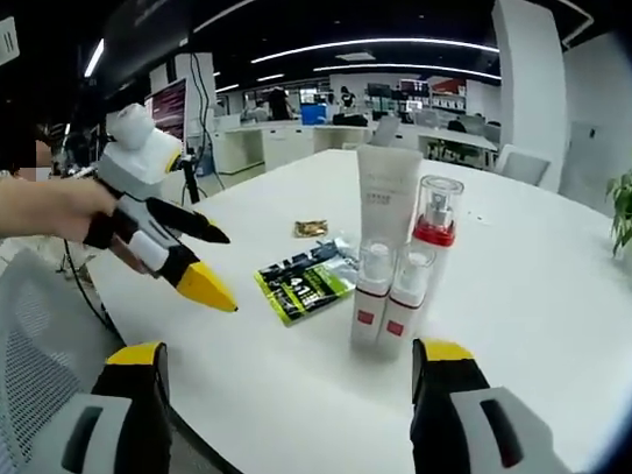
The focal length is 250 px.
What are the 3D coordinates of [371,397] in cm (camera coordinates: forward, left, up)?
(19.1, -5.6, -14.9)

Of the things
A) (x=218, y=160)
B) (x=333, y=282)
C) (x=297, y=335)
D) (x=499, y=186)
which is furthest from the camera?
(x=218, y=160)

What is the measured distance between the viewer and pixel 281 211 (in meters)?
0.564

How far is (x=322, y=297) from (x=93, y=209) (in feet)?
0.920

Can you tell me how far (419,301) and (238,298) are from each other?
23.6 centimetres

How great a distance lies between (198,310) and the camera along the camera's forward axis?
295 mm

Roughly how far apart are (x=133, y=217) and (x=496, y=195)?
2.927 feet

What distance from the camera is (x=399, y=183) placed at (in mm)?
208

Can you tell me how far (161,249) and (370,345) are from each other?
0.215 meters

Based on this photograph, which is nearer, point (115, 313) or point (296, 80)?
point (115, 313)

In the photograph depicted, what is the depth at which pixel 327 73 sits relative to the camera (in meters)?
5.071

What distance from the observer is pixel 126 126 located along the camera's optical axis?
144mm

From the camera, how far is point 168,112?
59.8 centimetres

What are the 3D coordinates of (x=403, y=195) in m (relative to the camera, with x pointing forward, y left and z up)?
(0.210, -0.079, 0.037)

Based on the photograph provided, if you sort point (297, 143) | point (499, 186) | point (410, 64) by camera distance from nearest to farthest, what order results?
point (499, 186), point (297, 143), point (410, 64)

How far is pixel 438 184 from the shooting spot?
18.7 centimetres

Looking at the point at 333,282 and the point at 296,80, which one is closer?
the point at 333,282

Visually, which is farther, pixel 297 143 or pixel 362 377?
pixel 297 143

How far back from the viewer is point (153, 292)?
320mm

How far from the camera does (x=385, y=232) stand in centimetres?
23.3

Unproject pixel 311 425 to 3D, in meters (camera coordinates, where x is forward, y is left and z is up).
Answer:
(0.169, -0.001, -0.164)

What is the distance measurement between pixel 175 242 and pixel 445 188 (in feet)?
0.755

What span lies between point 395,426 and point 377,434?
0.017 m
